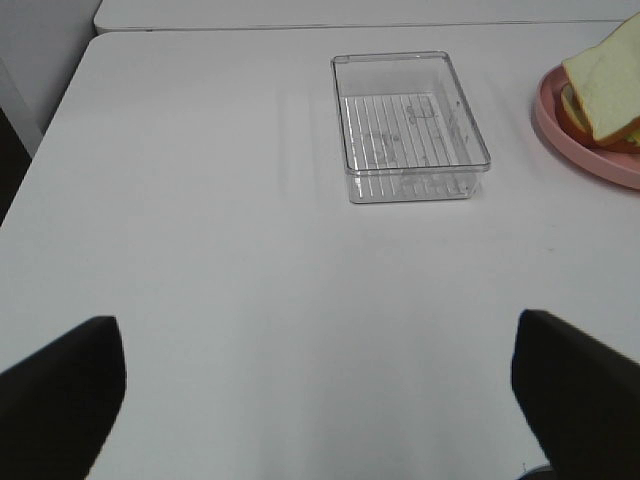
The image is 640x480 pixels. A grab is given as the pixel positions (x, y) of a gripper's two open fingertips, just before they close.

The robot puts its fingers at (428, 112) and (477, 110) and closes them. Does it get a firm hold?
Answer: Yes

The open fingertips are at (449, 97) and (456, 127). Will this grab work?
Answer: No

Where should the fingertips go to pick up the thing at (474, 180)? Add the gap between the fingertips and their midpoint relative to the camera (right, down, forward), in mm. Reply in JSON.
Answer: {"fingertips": [[429, 111], [476, 112]], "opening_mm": 51, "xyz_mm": [147, -115, 538]}

